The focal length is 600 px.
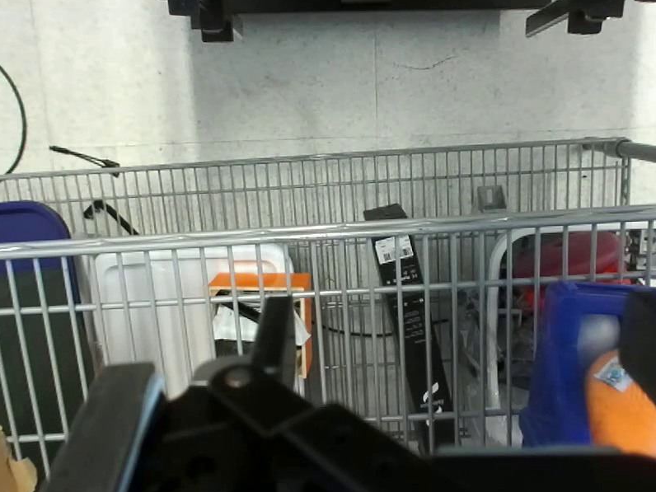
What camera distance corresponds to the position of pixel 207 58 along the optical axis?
113.9 centimetres

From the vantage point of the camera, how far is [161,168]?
3.790 ft

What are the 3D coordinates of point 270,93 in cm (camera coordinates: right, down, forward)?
(-10.7, -28.7, 114.7)

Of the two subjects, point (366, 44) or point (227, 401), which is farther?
point (366, 44)

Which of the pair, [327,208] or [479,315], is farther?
[327,208]

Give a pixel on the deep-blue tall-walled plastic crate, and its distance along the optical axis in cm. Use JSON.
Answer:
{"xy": [561, 367], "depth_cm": 35.5}

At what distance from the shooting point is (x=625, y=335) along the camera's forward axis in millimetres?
159

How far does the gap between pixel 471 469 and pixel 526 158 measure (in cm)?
110.0

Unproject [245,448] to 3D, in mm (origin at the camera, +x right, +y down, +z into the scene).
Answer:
(-15, 37, 111)

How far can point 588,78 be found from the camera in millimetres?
1121

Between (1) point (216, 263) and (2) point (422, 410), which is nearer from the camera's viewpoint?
(1) point (216, 263)

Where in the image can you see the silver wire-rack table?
(336,232)

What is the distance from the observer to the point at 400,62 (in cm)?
112.4

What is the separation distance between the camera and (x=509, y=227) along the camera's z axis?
1.384ft

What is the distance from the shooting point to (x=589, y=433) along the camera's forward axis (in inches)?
13.05

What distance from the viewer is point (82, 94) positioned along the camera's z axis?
3.828 feet

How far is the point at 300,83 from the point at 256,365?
1.07 metres

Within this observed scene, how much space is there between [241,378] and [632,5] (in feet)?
4.02

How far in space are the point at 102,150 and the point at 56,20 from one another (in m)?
0.25
